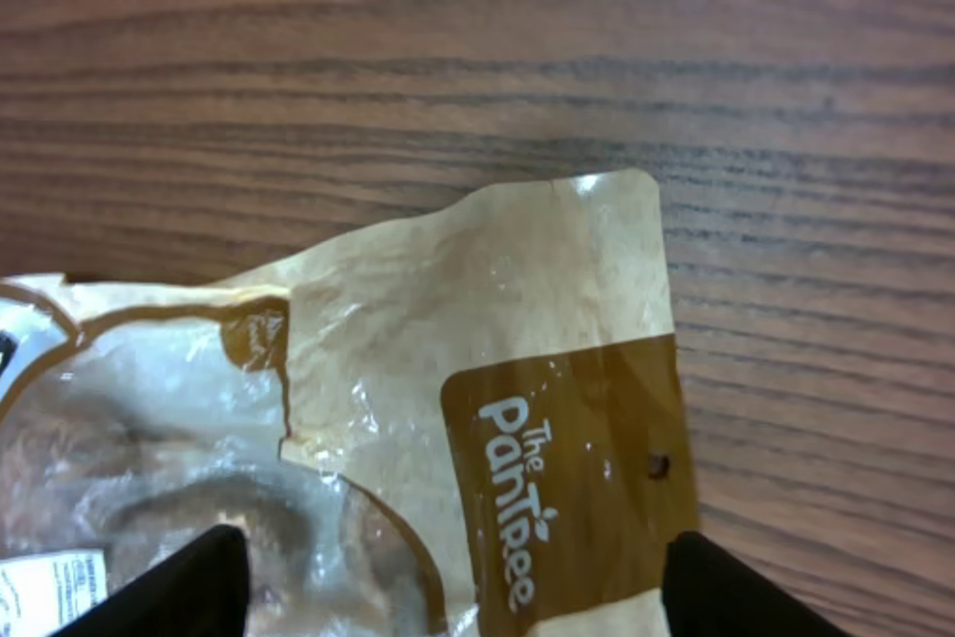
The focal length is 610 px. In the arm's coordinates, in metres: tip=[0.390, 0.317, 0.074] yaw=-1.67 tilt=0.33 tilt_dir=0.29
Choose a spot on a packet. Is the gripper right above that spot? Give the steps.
Packet: at (394, 402)
Going straight down, the gripper lands at: (499, 427)
Offset right in the picture ≈ -0.026 m
Offset up in the picture ≈ 0.009 m
Picture right, in the arm's axes = (cos(yaw), sin(yaw)) = (cos(-1.67), sin(-1.67)) = (-0.099, -0.995)
Picture up, in the arm's axes = (-sin(yaw), cos(yaw)) = (0.995, -0.099)
Move = offset right × picture right + offset up × picture up = -0.026 × (-0.099, -0.995) + 0.009 × (0.995, -0.099) = (0.012, 0.025) m
Target = tip + move = (0.390, 0.317) + (0.012, 0.025) = (0.402, 0.342) m
Length of the move = √(0.012² + 0.025²) = 0.028 m
Lined up (within 0.02 m)? 0.028 ≥ 0.02, so no
